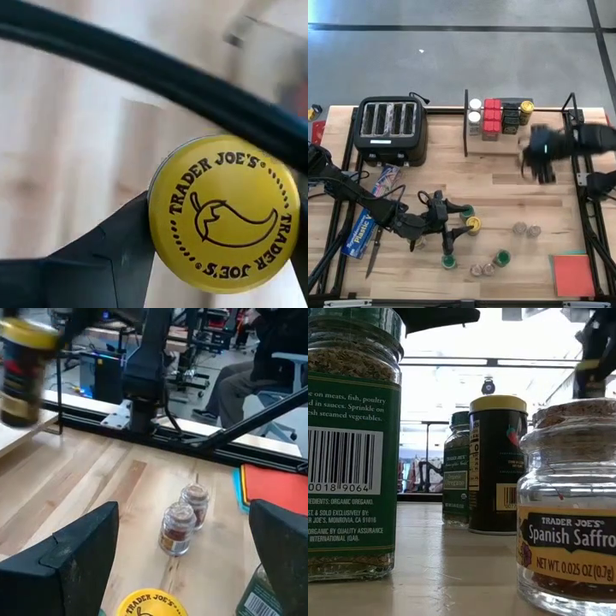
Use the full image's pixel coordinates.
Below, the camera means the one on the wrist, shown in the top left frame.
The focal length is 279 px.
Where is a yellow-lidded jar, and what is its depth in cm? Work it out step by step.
Location: (224, 213)
Endpoints: (154, 177), (291, 253)
Size in the image = √((291 - 154)² + (253 - 177)²) = 157 px
True size ≈ 4.9 cm
Distance = focal length × true size / size in the image = 279 × 4.9 / 157 = 8.7 cm
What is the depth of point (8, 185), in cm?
26.8
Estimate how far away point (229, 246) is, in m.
0.08
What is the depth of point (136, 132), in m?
0.31
